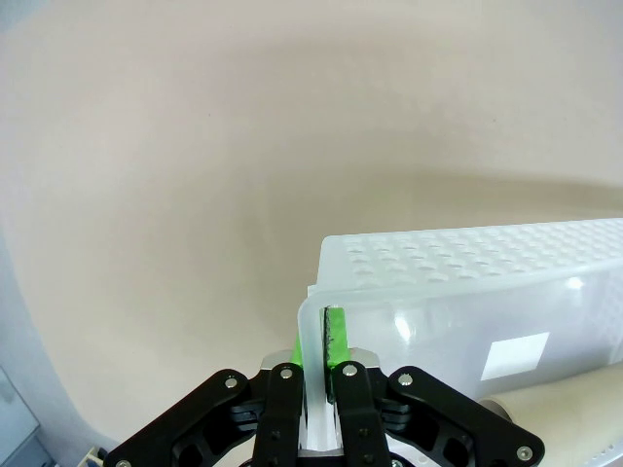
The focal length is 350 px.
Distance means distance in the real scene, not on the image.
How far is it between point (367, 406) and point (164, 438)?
55 millimetres

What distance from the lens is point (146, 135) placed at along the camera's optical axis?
0.240 meters

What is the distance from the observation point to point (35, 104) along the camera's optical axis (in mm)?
253

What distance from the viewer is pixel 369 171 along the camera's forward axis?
0.217 metres

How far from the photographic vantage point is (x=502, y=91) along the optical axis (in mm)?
180

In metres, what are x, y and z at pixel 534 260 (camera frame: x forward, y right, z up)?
(0.124, 0.092, -0.009)

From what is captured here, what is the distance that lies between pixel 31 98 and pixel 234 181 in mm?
247

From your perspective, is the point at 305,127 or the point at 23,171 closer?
the point at 305,127

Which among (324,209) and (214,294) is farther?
(214,294)

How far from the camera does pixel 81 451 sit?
1.696ft

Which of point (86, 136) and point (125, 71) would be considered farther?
point (86, 136)

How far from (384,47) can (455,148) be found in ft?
0.247

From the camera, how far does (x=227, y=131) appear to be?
22.7 cm

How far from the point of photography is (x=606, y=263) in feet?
0.383

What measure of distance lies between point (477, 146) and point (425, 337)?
12.1 centimetres

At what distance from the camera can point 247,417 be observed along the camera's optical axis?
97mm

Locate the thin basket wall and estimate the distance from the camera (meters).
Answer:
(467,264), 0.126 meters

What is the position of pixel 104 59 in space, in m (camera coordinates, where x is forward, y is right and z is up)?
(0.224, -0.166, 0.144)
